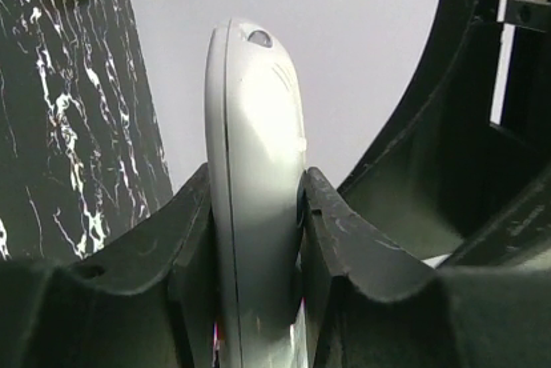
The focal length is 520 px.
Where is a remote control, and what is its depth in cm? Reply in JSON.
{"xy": [257, 119], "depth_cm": 9.8}
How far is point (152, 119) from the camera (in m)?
0.689
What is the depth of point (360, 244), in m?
0.088
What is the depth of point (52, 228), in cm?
39.3
